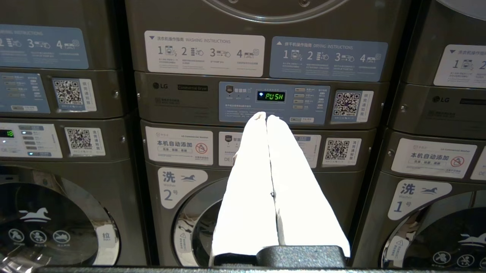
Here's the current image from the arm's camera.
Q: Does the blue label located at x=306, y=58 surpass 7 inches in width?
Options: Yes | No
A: No
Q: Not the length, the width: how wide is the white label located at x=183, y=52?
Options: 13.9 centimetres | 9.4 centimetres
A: 9.4 centimetres
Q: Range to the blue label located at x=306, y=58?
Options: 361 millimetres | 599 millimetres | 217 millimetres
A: 599 millimetres
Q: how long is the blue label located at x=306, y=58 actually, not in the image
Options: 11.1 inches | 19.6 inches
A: 11.1 inches
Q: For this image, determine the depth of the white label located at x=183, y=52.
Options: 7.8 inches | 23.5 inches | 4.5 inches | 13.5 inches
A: 23.5 inches
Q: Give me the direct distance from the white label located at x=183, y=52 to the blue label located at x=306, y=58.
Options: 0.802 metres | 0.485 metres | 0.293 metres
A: 0.293 metres
